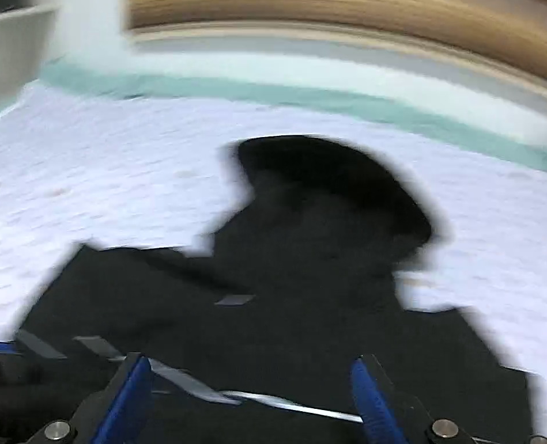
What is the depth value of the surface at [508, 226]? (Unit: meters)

Roughly 0.517 m.

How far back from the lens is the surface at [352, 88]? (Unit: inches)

It's about 32.4 in away.

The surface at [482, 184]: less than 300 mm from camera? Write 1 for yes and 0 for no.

0

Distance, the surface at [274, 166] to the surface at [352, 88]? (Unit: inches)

Around 18.4 in.

